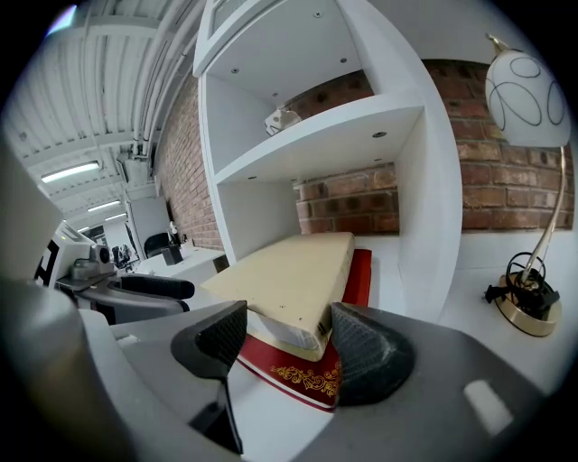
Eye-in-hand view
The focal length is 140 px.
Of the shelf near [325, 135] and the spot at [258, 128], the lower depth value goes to the shelf near [325, 135].
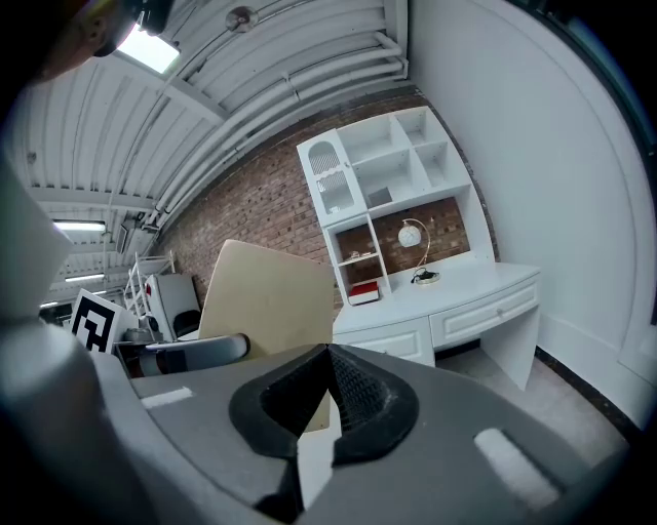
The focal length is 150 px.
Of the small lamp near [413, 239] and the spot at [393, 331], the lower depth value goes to the spot at [393, 331].
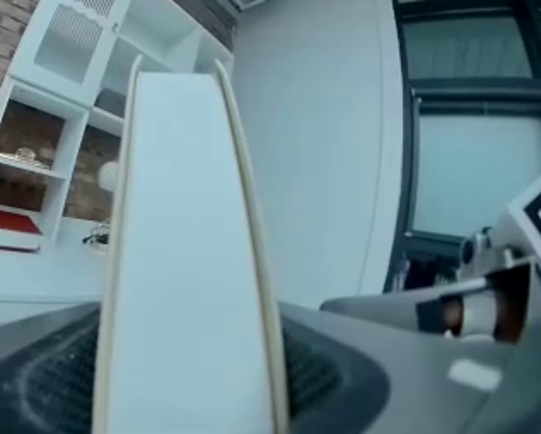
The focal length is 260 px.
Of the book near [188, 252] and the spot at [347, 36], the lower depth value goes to the book near [188, 252].
